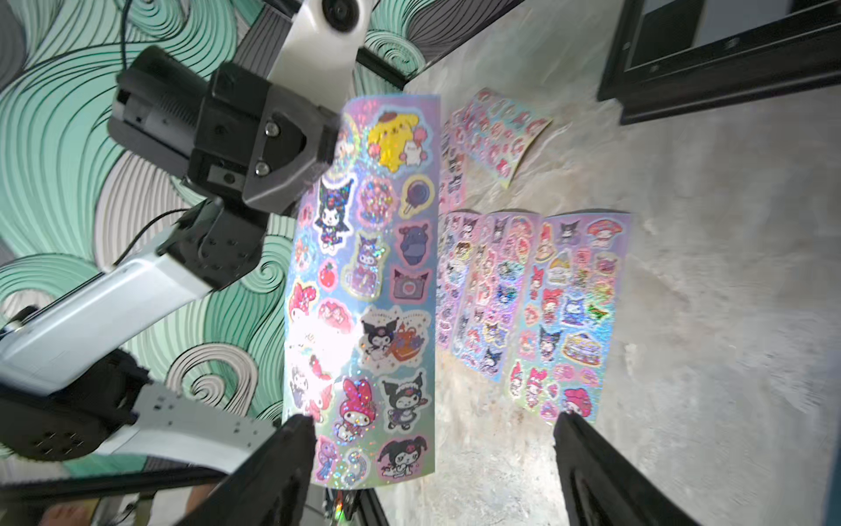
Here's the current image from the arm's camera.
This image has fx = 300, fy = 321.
quick check: the purple sticker sheet at (556,367) left or right of the tool tip
Answer in a sentence. To grasp the purple sticker sheet at (556,367), the jaws have to slide right.
If the end effector travels 20cm straight along where it's pointed, does it stop short of the purple sticker sheet at (556,367)? Reply YES or NO. NO.
